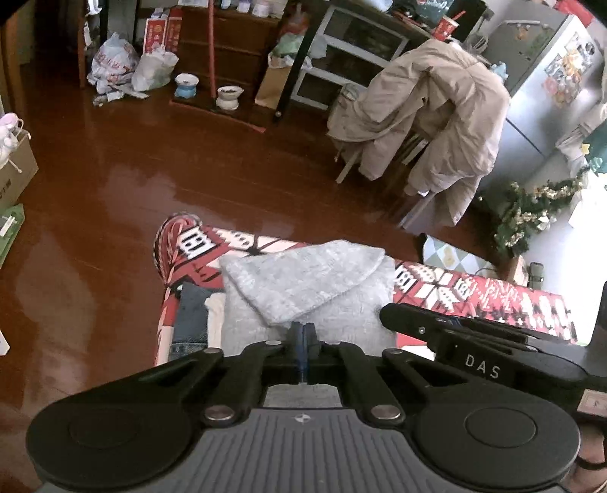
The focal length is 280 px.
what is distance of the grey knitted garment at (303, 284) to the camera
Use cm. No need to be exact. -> around 15 cm
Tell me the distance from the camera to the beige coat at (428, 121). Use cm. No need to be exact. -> around 82 cm
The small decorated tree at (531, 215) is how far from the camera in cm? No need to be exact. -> around 116 cm
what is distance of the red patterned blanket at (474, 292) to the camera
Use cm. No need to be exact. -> around 42 cm
